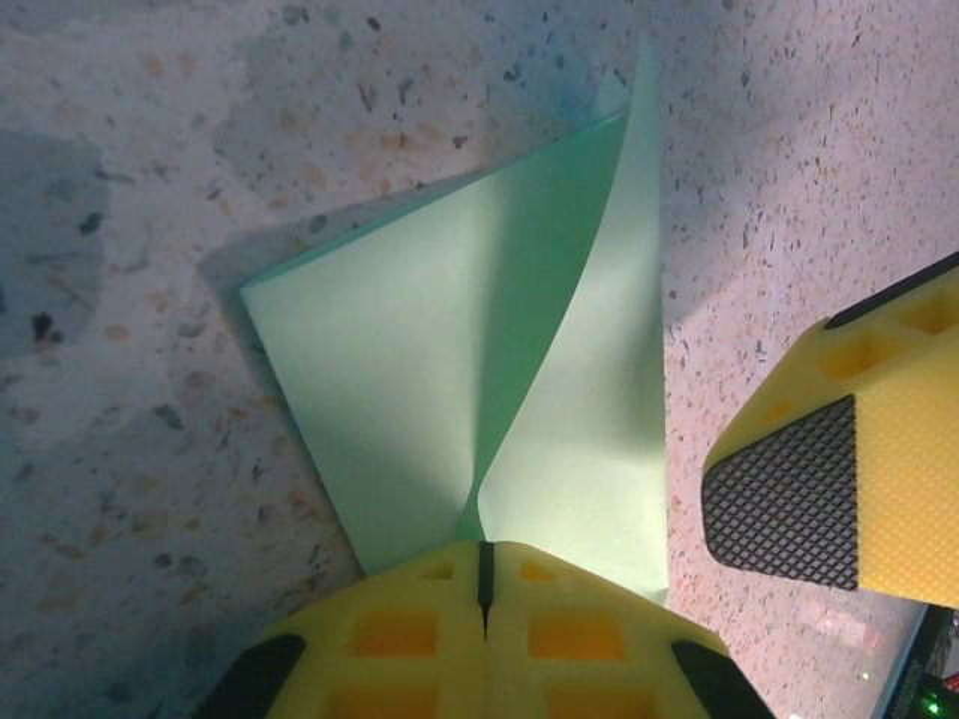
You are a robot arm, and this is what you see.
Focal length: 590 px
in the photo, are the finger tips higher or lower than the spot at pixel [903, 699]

Higher

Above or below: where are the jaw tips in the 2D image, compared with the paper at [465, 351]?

Below

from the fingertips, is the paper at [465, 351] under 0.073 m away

Yes

